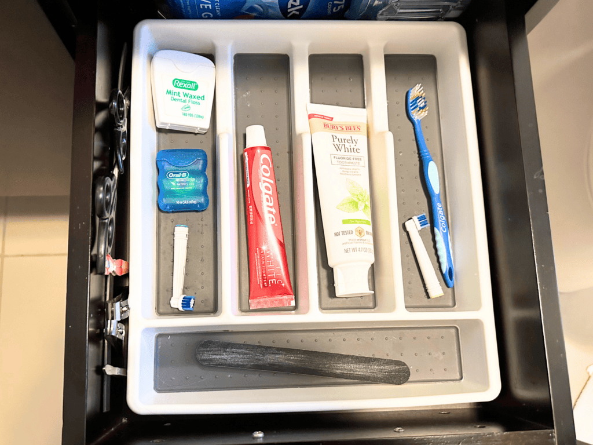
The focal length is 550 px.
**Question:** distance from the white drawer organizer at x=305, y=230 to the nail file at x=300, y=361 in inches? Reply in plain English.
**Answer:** It's about 4.4 in.

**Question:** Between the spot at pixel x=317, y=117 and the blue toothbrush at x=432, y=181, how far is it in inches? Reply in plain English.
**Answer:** About 4.7 in, straight-line.

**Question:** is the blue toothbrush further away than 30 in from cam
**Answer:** nope

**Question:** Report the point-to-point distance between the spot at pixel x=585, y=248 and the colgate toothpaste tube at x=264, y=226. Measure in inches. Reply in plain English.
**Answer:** It comes to 12.3 in.

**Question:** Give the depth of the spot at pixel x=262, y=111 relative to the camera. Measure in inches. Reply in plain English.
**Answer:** Around 20.3 in.

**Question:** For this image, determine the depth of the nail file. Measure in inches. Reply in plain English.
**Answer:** 18.6 in or so.

